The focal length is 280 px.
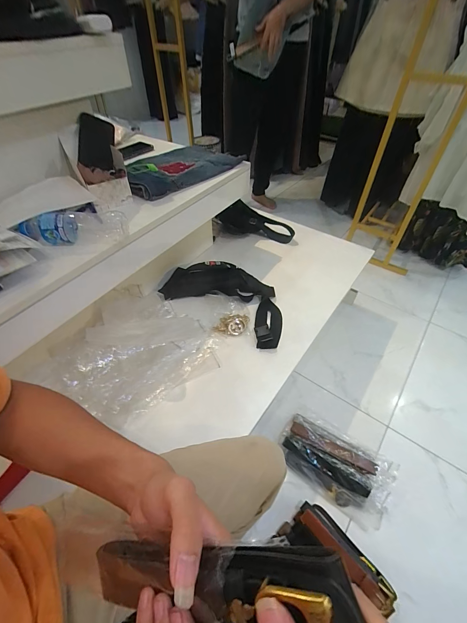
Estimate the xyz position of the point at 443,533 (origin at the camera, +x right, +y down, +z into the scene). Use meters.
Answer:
(0.585, 0.620, 0.757)

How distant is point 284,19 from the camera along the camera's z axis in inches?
51.65

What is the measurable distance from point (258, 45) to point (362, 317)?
1.313m

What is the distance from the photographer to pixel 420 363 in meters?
1.131

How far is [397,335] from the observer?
4.037 feet

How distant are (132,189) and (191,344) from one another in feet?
1.465

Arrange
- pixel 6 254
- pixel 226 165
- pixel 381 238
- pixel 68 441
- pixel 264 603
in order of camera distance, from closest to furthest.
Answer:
1. pixel 264 603
2. pixel 68 441
3. pixel 6 254
4. pixel 226 165
5. pixel 381 238

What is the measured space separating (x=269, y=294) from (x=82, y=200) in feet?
1.916

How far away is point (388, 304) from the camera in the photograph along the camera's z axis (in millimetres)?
1356

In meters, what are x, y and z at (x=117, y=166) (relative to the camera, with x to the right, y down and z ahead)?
(-0.309, -0.382, 0.772)

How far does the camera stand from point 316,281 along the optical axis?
1.022 meters

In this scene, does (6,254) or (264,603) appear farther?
(6,254)

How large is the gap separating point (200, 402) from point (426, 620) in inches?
29.34

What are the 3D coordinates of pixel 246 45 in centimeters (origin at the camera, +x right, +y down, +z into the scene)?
(5.9, -123.6, 138.3)

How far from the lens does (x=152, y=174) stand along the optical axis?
2.793ft

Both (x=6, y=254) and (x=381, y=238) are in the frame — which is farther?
(x=381, y=238)

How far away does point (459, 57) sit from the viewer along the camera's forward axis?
1160 millimetres

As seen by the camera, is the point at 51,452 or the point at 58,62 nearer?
the point at 51,452

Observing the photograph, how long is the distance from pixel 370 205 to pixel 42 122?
1644 millimetres

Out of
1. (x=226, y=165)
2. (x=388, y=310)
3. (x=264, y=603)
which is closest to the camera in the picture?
(x=264, y=603)

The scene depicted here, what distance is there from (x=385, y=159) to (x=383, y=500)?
5.036 ft

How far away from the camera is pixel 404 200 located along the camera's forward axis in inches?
57.65

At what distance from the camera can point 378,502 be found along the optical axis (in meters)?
0.762
